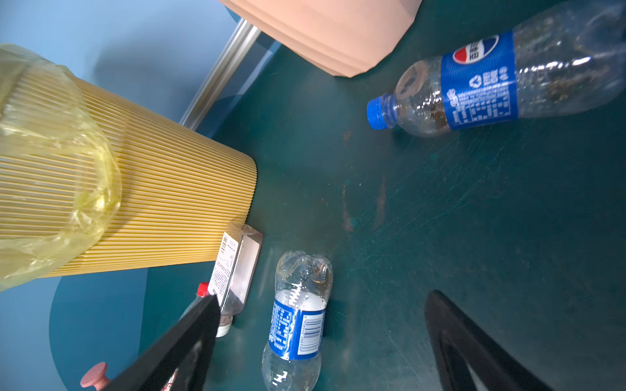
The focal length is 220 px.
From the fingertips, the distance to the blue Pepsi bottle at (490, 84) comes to 17 centimeters.
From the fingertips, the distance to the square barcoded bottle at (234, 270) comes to 27 centimeters.
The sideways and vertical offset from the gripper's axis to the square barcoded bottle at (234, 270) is 12 centimeters to the left and 18 centimeters down.
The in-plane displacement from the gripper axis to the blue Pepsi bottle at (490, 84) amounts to 12 centimeters to the right and 7 centimeters up.
